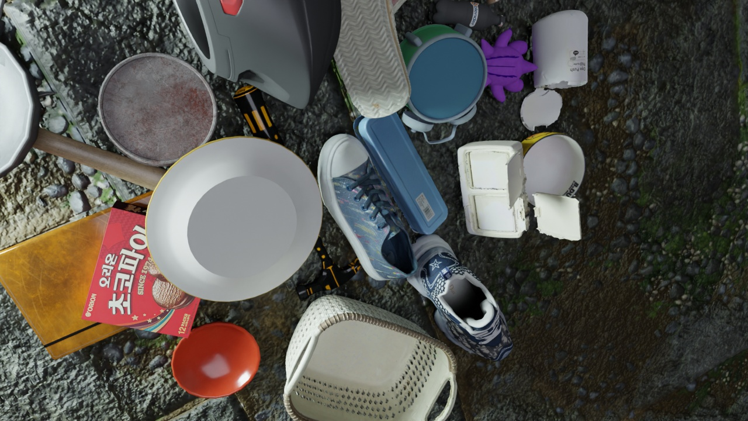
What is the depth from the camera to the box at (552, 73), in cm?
79.3
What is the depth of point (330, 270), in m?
0.732
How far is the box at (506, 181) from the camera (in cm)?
76.0
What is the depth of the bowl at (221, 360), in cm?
78.1
